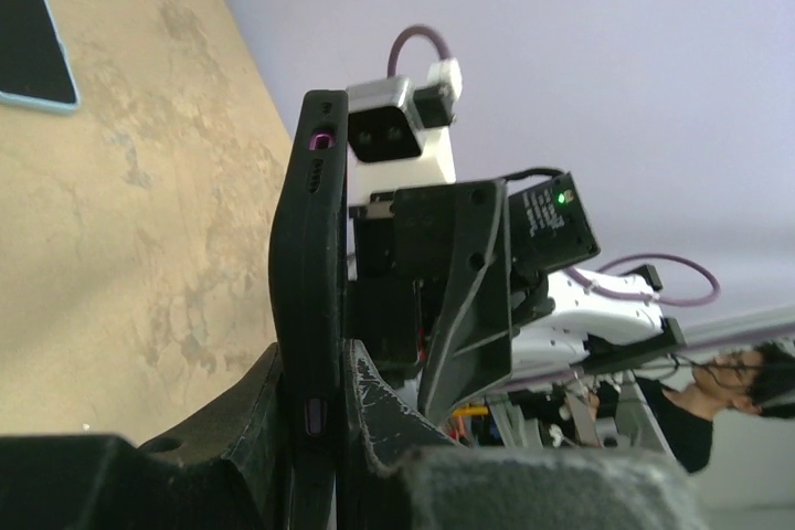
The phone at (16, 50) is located 0.376m from the end effector's fingertips.
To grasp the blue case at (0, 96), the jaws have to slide left.
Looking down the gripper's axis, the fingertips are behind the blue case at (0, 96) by 0.240m.
